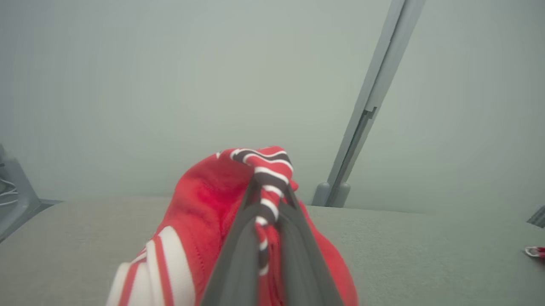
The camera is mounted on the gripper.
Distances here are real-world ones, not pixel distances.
the spot at <63, 110> to the spot at <460, 167> dist	116.6 cm
the spot at <185, 33> camera range	43.1 cm
the spot at <401, 101> → the spot at <345, 165> length	23.5 cm
the spot at <185, 33> distance from the spot at <106, 103>	26.3 cm
the spot at <63, 110> camera range	49.5 cm
